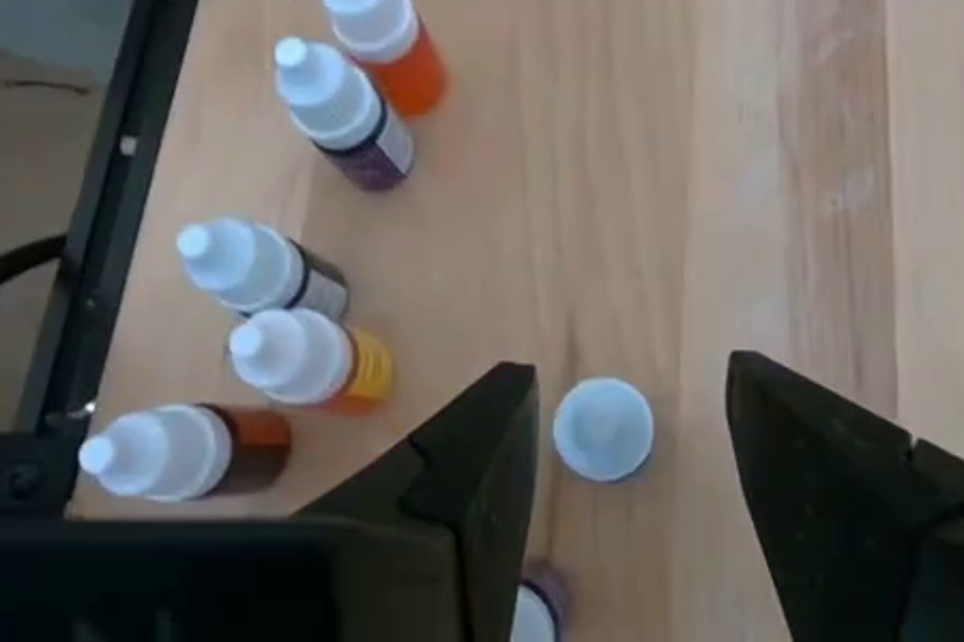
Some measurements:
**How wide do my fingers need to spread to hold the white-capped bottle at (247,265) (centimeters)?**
1.7 cm

